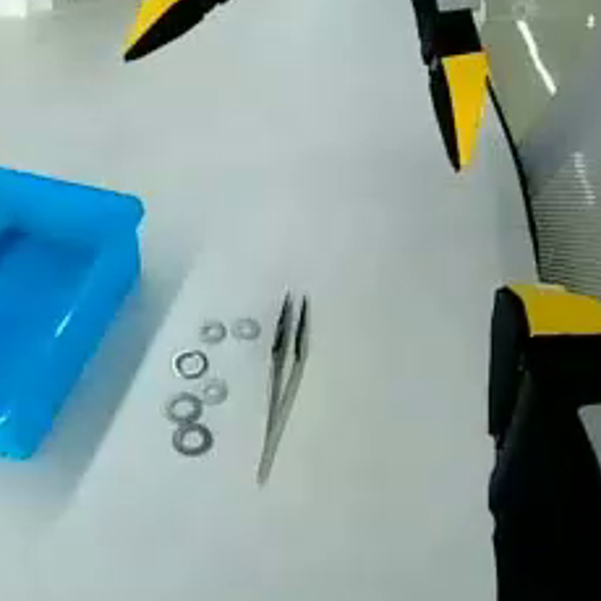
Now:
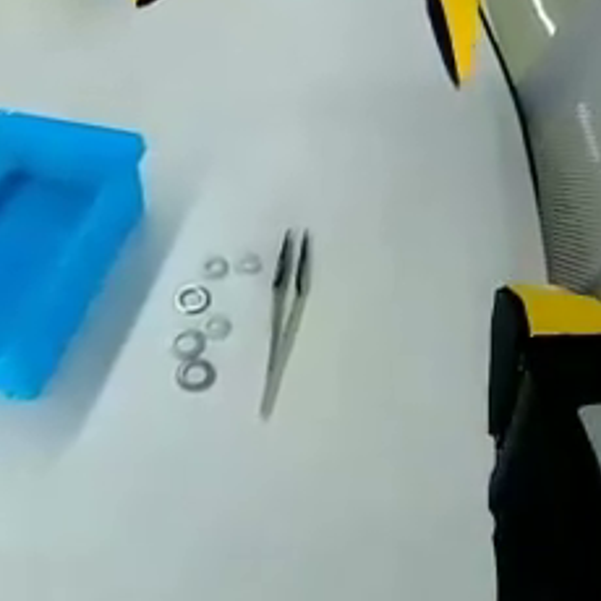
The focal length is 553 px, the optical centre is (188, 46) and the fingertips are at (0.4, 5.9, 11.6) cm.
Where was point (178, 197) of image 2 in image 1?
[175, 262]
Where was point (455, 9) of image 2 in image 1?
[462, 87]
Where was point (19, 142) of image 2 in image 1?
[15, 199]
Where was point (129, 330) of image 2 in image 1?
[125, 394]
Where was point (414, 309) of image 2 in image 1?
[410, 374]
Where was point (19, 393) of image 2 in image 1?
[13, 453]
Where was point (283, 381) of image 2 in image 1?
[280, 446]
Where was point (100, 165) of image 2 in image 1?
[98, 227]
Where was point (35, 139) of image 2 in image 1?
[31, 197]
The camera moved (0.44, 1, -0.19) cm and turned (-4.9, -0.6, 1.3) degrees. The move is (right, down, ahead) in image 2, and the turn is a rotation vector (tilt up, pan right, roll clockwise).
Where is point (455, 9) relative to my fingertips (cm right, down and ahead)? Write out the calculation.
In image 1: (462, 87)
Lens distortion: too large to triangulate
Depth by eye ≈ 22.0 cm
Right of the camera ≈ 11.6 cm
Down from the camera ≈ -1.6 cm
From the fingertips = (right, down, depth) - fingertips = (11.6, -1.6, 22.0) - (0.4, 5.9, 11.6) = (11.2, -7.5, 10.4) cm
Between the fingers? no
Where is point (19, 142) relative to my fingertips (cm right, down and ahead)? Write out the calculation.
In image 1: (15, 199)
Lens distortion: too large to triangulate
Depth by eye ≈ 35.6 cm
Right of the camera ≈ -11.3 cm
Down from the camera ≈ 6.5 cm
From the fingertips = (right, down, depth) - fingertips = (-11.3, 6.5, 35.6) - (0.4, 5.9, 11.6) = (-11.7, 0.6, 24.0) cm
Between the fingers? no
